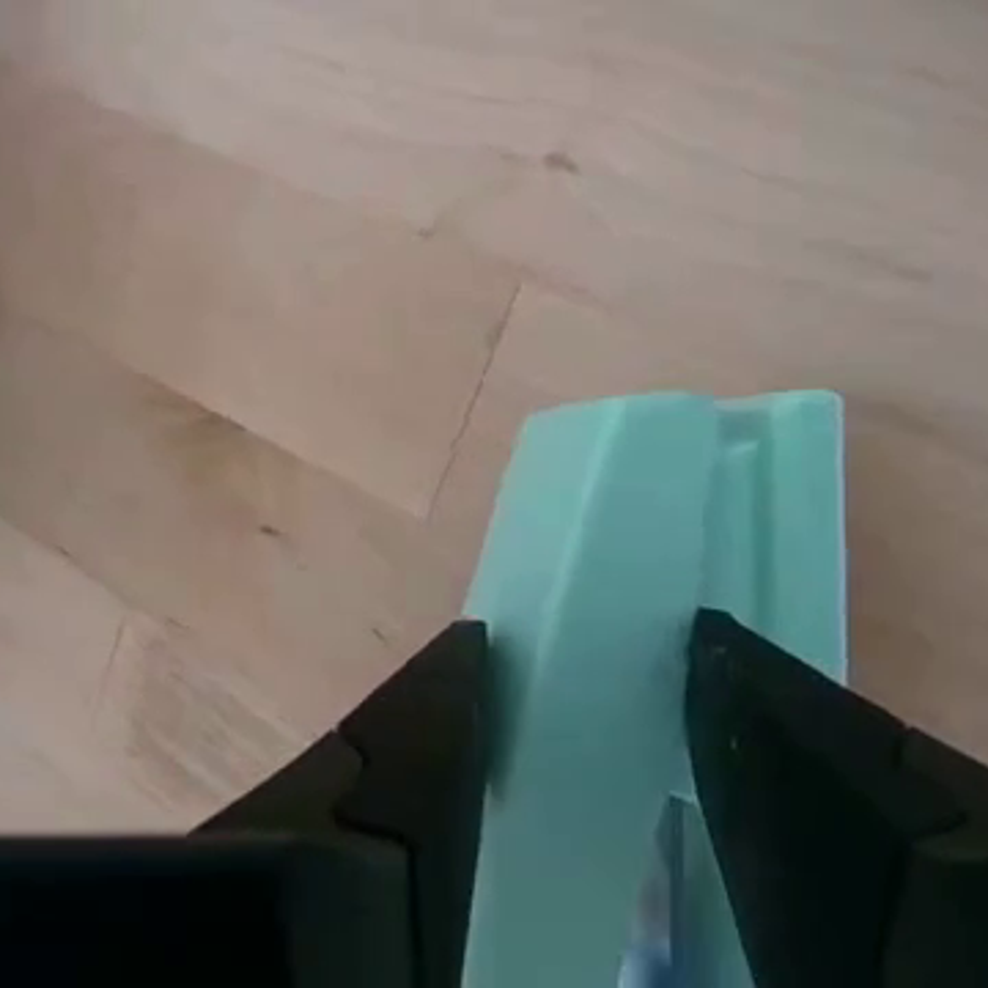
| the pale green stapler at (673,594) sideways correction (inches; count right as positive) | 0.4 |
